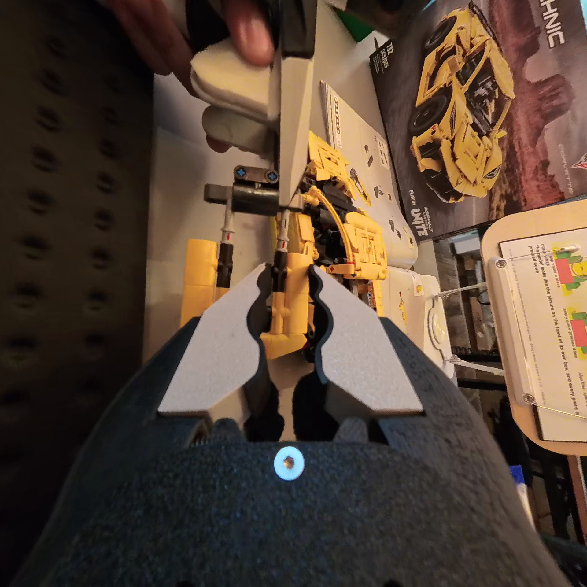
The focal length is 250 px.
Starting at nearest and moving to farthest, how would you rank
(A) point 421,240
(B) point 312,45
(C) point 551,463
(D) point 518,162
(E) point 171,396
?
1. (E) point 171,396
2. (B) point 312,45
3. (D) point 518,162
4. (A) point 421,240
5. (C) point 551,463

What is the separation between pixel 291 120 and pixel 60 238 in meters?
0.123

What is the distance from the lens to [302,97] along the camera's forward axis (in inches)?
4.65

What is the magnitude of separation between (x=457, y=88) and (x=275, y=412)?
0.568m

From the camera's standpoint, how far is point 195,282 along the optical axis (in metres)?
0.127

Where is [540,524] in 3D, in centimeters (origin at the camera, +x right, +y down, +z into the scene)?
(156.3, 146.3, 156.1)

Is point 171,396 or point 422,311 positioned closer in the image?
point 171,396

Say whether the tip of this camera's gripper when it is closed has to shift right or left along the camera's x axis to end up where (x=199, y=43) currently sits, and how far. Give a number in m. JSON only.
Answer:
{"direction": "left", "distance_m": 0.046}

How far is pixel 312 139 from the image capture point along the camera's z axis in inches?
9.81

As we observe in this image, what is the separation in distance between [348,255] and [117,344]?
170 mm

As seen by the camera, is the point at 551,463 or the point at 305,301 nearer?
the point at 305,301

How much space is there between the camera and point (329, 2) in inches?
6.74

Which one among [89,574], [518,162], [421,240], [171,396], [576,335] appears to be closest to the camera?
[89,574]

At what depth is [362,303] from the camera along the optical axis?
0.334ft

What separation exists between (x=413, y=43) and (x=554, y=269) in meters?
0.450

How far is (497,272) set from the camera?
1.188 feet

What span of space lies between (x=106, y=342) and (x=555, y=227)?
53.8 centimetres

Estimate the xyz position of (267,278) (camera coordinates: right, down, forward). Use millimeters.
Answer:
(-13, -7, 122)

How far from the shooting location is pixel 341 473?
48 millimetres

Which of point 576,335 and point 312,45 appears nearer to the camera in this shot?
point 312,45

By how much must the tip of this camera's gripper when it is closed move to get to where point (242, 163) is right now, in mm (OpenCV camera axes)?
(-46, -106, 77)

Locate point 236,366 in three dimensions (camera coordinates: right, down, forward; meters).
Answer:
(-0.017, 0.022, 0.075)

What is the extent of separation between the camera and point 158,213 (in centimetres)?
16.9

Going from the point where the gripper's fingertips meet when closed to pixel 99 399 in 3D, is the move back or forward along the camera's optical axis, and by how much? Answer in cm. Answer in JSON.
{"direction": "back", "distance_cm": 3.4}

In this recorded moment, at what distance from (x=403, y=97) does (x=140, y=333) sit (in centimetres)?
58.7

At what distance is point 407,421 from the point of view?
2.39 inches

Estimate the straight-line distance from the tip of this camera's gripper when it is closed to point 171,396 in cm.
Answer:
10.1
